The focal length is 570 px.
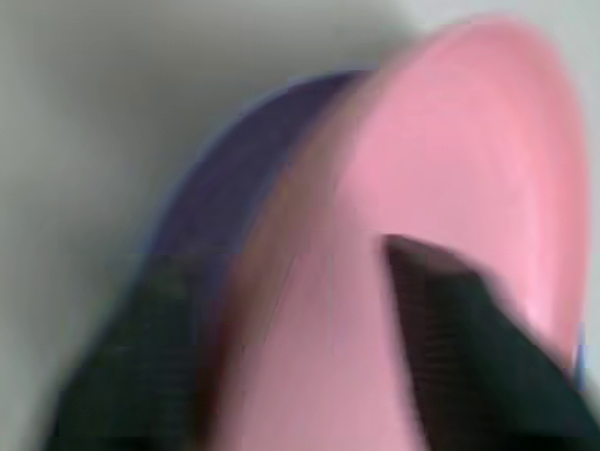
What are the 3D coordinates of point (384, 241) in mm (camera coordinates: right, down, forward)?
(14, 3, 97)

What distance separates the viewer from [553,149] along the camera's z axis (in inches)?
7.96

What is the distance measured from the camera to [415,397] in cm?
8.6

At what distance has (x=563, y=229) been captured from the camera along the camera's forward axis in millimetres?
218

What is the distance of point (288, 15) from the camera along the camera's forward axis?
19.3cm

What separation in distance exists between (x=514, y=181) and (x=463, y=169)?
3.0 centimetres

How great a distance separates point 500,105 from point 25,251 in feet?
0.45

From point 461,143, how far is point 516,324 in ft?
0.34

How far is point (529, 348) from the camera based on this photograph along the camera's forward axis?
0.07m

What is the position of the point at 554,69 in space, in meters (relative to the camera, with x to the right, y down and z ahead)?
(0.080, -0.050, 0.189)

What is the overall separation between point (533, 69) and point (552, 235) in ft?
0.22

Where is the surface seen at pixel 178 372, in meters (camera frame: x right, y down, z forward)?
(-0.015, 0.018, 0.068)

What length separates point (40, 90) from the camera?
0.14 m

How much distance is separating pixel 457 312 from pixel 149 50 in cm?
12.5

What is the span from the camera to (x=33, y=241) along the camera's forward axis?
5.37 inches

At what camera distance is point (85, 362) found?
0.214ft

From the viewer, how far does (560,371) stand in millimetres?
70
